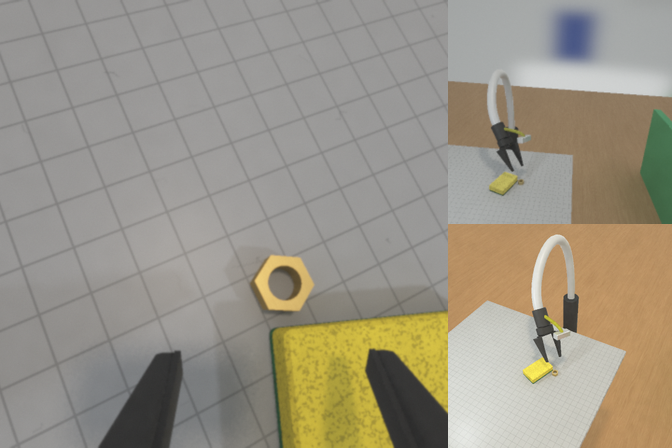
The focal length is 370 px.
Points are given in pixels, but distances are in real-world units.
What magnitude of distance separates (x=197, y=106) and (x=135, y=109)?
3.4 cm

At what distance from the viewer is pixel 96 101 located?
0.20 metres

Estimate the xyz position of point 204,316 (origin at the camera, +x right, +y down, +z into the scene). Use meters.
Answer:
(-0.009, 0.045, 0.181)

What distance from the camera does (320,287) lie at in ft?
0.63

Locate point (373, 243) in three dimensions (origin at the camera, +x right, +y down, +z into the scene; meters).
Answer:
(0.083, 0.011, 0.200)

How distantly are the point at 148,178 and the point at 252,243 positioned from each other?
6.4 centimetres

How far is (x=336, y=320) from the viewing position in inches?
7.40

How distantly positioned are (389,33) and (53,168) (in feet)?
0.73

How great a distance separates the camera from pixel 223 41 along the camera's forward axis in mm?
221

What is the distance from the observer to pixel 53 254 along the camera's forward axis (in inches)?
7.12

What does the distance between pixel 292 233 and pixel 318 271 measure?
2.5cm

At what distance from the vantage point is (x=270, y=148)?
0.21m

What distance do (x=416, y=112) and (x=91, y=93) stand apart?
0.634 ft

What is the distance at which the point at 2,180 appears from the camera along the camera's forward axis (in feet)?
0.61

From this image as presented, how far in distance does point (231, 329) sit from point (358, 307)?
0.07 m

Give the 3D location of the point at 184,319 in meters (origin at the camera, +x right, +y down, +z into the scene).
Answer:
(-0.019, 0.046, 0.180)

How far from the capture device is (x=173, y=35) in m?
0.22

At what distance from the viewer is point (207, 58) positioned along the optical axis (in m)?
0.22
